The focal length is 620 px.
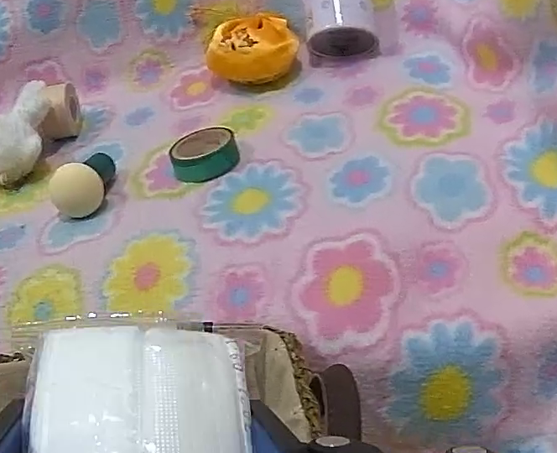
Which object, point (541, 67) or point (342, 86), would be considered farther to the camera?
point (342, 86)

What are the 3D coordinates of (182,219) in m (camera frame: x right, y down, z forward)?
(-0.060, -0.005, 0.388)

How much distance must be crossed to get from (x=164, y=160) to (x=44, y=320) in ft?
0.55

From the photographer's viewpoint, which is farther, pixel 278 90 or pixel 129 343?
pixel 278 90

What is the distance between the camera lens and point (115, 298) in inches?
13.67

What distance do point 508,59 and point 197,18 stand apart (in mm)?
294

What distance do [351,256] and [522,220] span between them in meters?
0.10

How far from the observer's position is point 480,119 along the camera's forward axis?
0.42 meters

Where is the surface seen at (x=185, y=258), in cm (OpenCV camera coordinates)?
(-5.3, 1.8, 35.8)

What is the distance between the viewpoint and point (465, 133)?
0.40 metres

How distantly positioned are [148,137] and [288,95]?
12.1 cm

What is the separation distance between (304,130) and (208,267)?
0.15m

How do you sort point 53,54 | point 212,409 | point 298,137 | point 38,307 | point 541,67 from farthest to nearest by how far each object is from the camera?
1. point 53,54
2. point 298,137
3. point 541,67
4. point 38,307
5. point 212,409

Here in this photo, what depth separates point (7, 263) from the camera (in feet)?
1.25

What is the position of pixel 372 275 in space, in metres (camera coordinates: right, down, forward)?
(0.050, 0.025, 0.327)

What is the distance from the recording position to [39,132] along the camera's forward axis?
50.5 cm

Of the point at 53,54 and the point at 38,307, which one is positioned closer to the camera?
the point at 38,307

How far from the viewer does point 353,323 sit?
0.31 metres

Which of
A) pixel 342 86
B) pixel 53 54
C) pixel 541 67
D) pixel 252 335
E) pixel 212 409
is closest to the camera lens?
pixel 212 409

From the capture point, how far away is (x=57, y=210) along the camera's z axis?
17.20 inches

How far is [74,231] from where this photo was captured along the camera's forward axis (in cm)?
40.2

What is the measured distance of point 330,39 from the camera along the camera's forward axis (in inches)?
20.64

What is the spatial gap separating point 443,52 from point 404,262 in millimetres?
245
